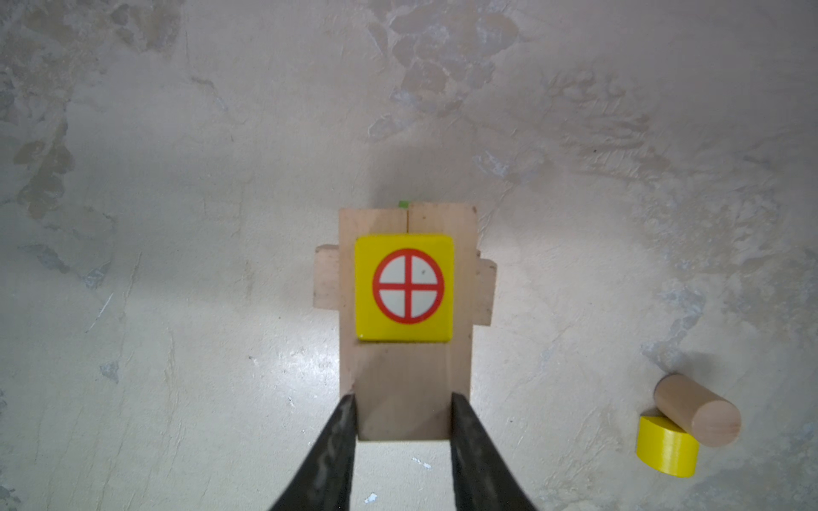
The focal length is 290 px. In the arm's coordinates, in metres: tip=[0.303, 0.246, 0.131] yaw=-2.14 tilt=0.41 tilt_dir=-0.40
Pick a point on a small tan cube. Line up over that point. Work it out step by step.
Small tan cube: at (402, 380)
Where the gripper would land: (401, 416)
Offset right in the image ≈ 0.000 m
Offset up in the image ≈ 0.014 m
Image right, in the arm's axes = (cos(yaw), sin(yaw)) = (cos(-2.14), sin(-2.14)) = (-0.539, -0.842)
Image up, in the arm's axes = (-sin(yaw), cos(yaw)) = (0.842, -0.539)
Move = offset right · image right + offset up · image up = 0.000 · (-0.539, -0.842) + 0.014 · (0.842, -0.539) = (0.012, -0.008) m
Target = tip + move = (0.303, 0.246) + (0.012, -0.008) = (0.315, 0.238) m
Length of the move = √(0.012² + (-0.008)²) = 0.014 m
Lined up before the move (within 0.02 m)? 0.014 < 0.02, so yes
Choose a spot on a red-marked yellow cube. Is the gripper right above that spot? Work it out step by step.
Red-marked yellow cube: at (404, 288)
Where the gripper would land: (401, 416)
Offset right in the image ≈ 0.001 m
Offset up in the image ≈ 0.041 m
Image right, in the arm's axes = (cos(yaw), sin(yaw)) = (cos(-2.14), sin(-2.14)) = (-0.539, -0.842)
Image up, in the arm's axes = (-sin(yaw), cos(yaw)) = (0.842, -0.539)
Move = offset right · image right + offset up · image up = 0.001 · (-0.539, -0.842) + 0.041 · (0.842, -0.539) = (0.034, -0.023) m
Target = tip + move = (0.303, 0.246) + (0.034, -0.023) = (0.337, 0.223) m
Length of the move = √(0.034² + (-0.023)²) = 0.041 m
Lined up (within 0.02 m)? 0.041 ≥ 0.02, so no
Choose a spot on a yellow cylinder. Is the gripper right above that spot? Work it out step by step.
Yellow cylinder: at (666, 446)
Where the gripper would land: (401, 416)
Offset right in the image ≈ 0.173 m
Offset up in the image ≈ -0.079 m
Image right, in the arm's axes = (cos(yaw), sin(yaw)) = (cos(-2.14), sin(-2.14)) = (-0.539, -0.842)
Image up, in the arm's axes = (-sin(yaw), cos(yaw)) = (0.842, -0.539)
Move = offset right · image right + offset up · image up = 0.173 · (-0.539, -0.842) + (-0.079) · (0.842, -0.539) = (-0.160, -0.103) m
Target = tip + move = (0.303, 0.246) + (-0.160, -0.103) = (0.143, 0.143) m
Length of the move = √((-0.160)² + (-0.103)²) = 0.190 m
Lined up (within 0.02 m)? 0.190 ≥ 0.02, so no
